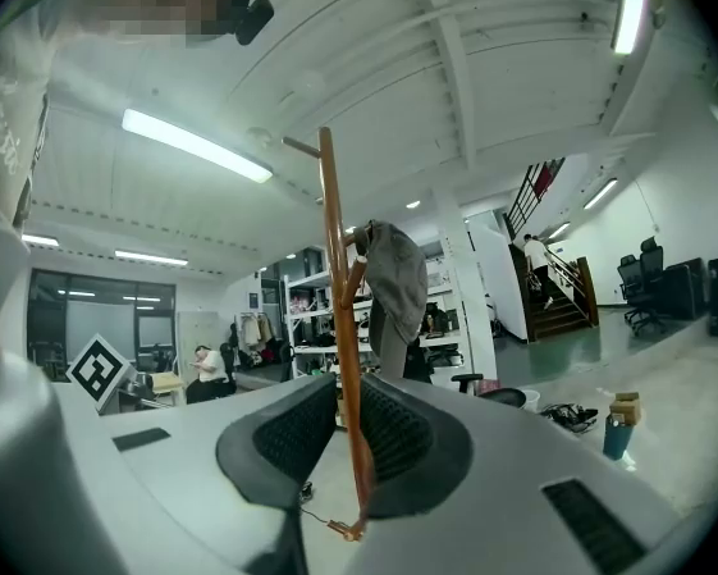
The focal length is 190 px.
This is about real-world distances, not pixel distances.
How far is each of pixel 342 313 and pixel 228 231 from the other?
3.285 m

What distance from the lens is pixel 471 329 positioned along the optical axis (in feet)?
5.597

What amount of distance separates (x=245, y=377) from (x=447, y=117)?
17.294 feet

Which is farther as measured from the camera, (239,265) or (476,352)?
(239,265)

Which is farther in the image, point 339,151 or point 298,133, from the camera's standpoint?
point 339,151

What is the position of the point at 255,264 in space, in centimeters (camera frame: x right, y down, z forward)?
(-221.3, -48.2, 376.5)

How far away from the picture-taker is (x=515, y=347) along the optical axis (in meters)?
3.197

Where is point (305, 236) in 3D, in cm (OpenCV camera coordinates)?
(-89.4, -85.5, 306.6)

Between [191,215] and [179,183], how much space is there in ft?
2.263

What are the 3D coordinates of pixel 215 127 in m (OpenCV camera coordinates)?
(-1.152, -1.301, 1.035)

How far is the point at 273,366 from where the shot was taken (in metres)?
4.511

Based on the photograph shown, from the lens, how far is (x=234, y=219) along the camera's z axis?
2406 millimetres

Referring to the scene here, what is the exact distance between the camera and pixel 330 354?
2.422m

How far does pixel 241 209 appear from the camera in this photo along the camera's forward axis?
221.8cm

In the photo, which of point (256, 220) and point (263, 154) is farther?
point (256, 220)

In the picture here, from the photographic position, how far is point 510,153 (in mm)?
1622

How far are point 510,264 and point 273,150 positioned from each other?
4.047 metres

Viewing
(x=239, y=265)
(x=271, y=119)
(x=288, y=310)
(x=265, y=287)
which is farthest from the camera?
(x=265, y=287)

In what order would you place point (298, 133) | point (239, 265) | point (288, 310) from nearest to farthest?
1. point (298, 133)
2. point (288, 310)
3. point (239, 265)

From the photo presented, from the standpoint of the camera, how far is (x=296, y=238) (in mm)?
3151

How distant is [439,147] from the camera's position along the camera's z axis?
173.8 cm

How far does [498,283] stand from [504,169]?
2.783 m

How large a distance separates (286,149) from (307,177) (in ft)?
1.523
